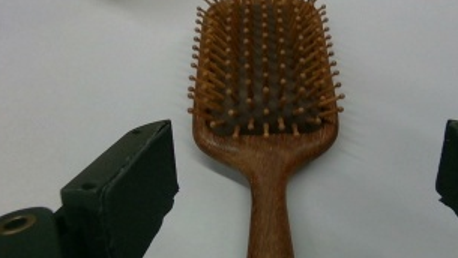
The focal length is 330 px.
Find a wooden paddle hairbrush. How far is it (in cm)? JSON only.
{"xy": [265, 110], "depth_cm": 18.4}
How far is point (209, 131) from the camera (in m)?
0.178
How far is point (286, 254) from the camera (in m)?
0.146
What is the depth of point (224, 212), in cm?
17.0
